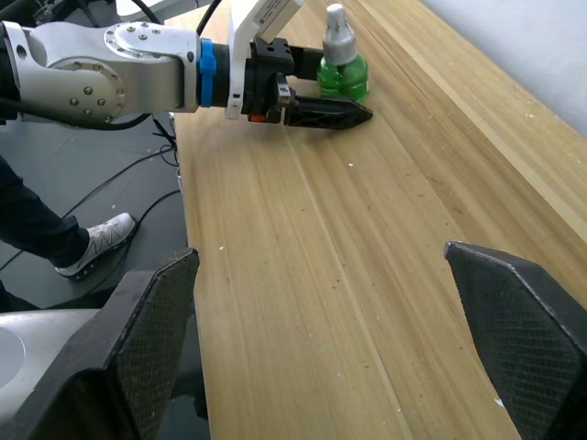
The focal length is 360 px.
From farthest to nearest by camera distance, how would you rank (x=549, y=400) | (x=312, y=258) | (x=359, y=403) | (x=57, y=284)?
(x=57, y=284), (x=312, y=258), (x=359, y=403), (x=549, y=400)

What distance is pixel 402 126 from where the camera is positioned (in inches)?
11.56

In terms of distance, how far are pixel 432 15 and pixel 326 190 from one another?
10.13 inches

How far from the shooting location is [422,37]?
0.36 metres

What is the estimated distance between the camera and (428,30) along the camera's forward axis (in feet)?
1.19

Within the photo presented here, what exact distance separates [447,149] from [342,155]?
3.13 inches

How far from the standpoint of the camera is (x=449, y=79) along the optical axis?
0.32 meters

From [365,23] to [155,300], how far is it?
41.6cm

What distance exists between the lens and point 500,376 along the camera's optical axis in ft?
0.25

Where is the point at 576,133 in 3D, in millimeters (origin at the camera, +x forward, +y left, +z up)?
(252, -203, 60)

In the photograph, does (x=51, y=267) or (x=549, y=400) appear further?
(x=51, y=267)

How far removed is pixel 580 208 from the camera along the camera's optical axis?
0.723 feet

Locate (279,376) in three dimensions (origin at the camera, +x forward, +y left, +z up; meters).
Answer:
(0.202, 0.008, -0.090)

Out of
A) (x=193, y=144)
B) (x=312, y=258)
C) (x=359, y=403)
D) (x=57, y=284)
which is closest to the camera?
(x=359, y=403)

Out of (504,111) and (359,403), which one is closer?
(359,403)

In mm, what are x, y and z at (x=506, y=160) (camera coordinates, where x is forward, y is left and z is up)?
(252, -152, 41)

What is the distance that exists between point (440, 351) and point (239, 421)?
0.12 metres

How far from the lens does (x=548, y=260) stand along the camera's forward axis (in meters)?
0.21

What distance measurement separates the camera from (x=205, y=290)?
24.5 cm

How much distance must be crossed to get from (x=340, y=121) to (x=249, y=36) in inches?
3.84

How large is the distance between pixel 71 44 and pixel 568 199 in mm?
340

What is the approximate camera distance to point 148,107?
0.27 metres

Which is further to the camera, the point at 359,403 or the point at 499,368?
the point at 359,403
